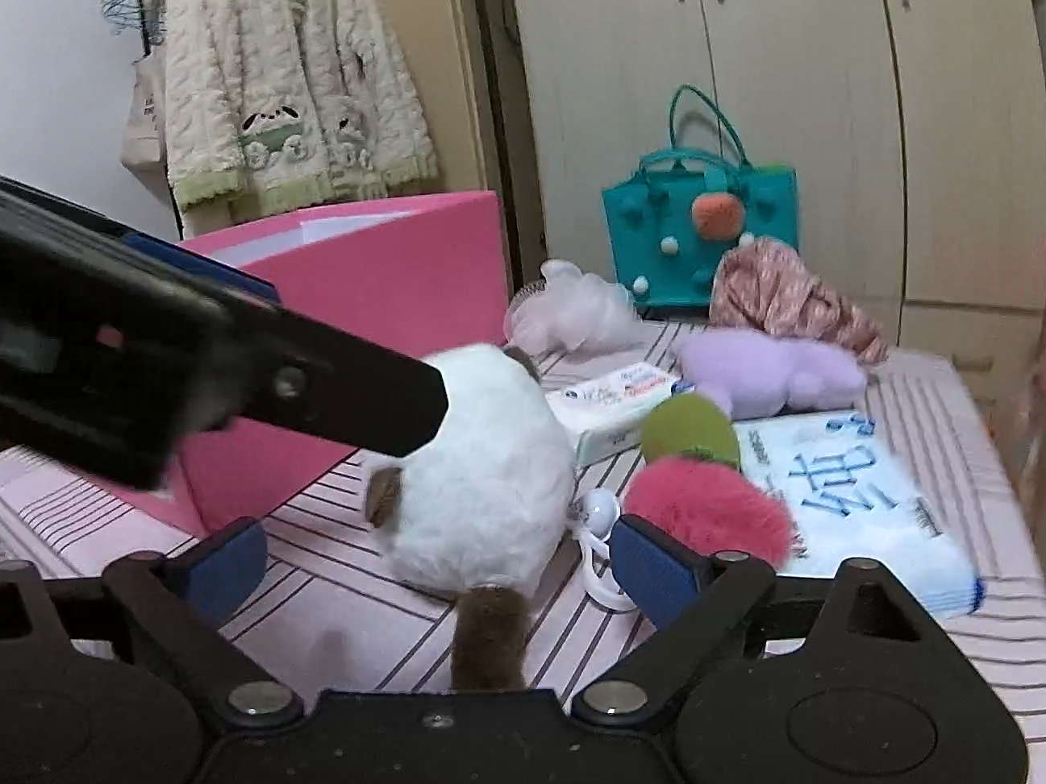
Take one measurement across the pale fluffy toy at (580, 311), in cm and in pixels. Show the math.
Physical span ≈ 8.6 cm
Edge pixels: (509, 310), (636, 313)
Span in the image = √((636 − 509)² + (313 − 310)²) = 127 px
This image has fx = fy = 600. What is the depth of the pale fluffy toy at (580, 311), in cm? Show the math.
Distance = focal length × physical span ÷ span in the image = 600 × 8.6 ÷ 127 = 40.6 cm
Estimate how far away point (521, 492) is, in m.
0.170
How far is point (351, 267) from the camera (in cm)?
28.4
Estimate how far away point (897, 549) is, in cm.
14.7
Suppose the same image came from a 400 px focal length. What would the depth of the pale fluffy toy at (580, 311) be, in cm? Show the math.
Distance = focal length × physical span ÷ span in the image = 400 × 8.6 ÷ 127 = 27.1 cm
